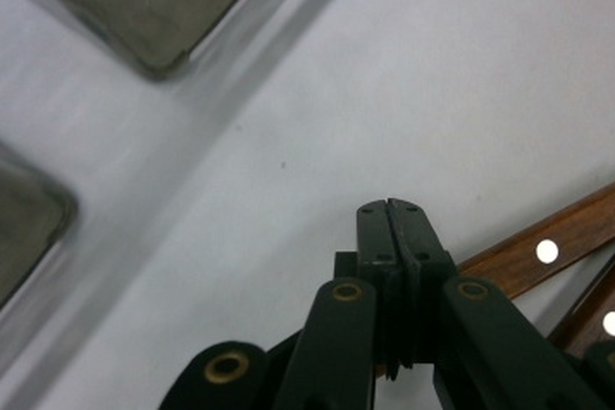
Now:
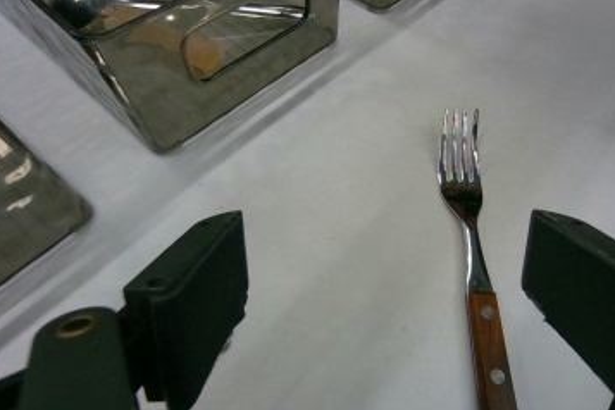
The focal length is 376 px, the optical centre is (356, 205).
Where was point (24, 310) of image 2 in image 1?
[23, 380]
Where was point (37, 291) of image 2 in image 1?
[31, 348]
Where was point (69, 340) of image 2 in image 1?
on the gripper
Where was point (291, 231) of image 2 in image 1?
[410, 193]
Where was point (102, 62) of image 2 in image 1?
out of view
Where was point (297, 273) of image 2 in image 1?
hidden
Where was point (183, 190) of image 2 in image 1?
[213, 142]
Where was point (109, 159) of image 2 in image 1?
[73, 101]
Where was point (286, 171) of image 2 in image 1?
[377, 84]
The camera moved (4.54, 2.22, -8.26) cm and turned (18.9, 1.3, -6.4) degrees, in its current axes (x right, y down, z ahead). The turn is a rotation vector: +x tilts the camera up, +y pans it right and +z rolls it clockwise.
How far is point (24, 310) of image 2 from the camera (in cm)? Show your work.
Match in image 1: (23, 380)
Lens distortion: small
Corrected for the turn = (23, 380) rotated by (-18.9, -1.3, 6.4) degrees = (-105, 518)
Shift in y = 518 - 310 = 208 px
Pixels from centre = 518 - 205 = 313 px
Depth = (focal length * move down - pixels from centre * move ahead) / shift = (376 * 2.22 - 313 * (-8.26)) / 208 = (834.72 - (-2585.38)) / 208 = 3420.1 / 208 = 16.4 cm
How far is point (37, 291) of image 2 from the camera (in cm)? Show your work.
Match in image 1: (31, 348)
Lens distortion: small
Corrected for the turn = (31, 348) rotated by (-18.9, -1.3, 6.4) degrees = (-75, 472)
Shift in y = 472 - 291 = 181 px
Pixels from centre = 472 - 205 = 267 px
Depth = (focal length * move down - pixels from centre * move ahead) / shift = (376 * 2.22 - 267 * (-8.26)) / 181 = (834.72 - (-2205.42)) / 181 = 3040.14 / 181 = 16.8 cm
